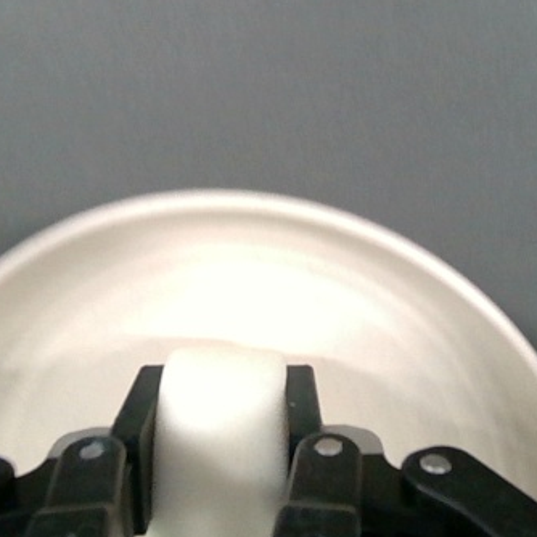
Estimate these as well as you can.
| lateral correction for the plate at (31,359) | left |
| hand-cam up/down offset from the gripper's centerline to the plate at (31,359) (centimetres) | 1.1 up |
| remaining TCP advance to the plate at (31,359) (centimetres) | 2.0 |
